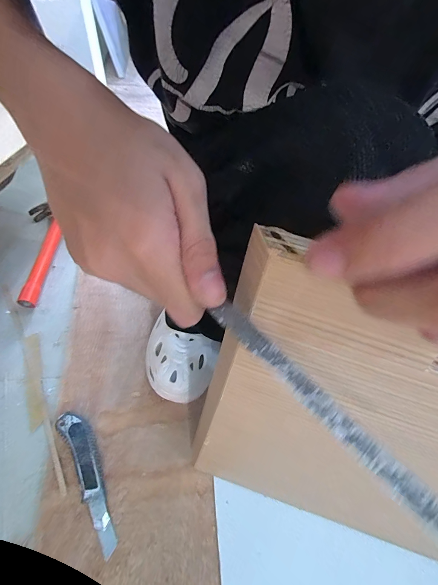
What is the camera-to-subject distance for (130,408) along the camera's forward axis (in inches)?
17.32

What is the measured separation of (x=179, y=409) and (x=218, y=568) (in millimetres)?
189

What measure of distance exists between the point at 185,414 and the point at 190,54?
42.3 centimetres

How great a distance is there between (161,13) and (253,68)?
6.5 centimetres

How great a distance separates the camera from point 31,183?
0.688m

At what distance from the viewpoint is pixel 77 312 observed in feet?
1.714

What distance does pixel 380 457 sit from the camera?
10.5 centimetres

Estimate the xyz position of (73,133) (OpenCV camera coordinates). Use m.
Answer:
(-0.075, -0.082, 0.150)

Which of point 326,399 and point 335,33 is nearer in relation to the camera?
point 326,399

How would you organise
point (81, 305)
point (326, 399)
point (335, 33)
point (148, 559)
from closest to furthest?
1. point (326, 399)
2. point (335, 33)
3. point (148, 559)
4. point (81, 305)

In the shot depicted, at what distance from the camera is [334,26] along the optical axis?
0.157 metres

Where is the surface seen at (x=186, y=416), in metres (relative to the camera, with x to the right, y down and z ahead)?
(-0.049, 0.187, 0.438)

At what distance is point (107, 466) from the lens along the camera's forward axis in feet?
1.291

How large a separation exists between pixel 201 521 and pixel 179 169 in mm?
424

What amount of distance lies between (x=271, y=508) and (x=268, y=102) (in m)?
0.463

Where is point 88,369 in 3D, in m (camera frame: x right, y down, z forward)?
(-0.210, 0.124, 0.467)

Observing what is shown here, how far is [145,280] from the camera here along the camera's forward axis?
133mm

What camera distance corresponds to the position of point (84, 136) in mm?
146

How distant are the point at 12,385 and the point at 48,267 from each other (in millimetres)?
232

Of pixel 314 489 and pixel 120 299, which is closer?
pixel 314 489

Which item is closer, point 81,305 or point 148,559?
point 148,559

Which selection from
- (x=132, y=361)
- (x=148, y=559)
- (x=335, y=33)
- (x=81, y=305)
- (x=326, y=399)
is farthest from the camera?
(x=81, y=305)

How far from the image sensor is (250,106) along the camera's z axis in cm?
21.4
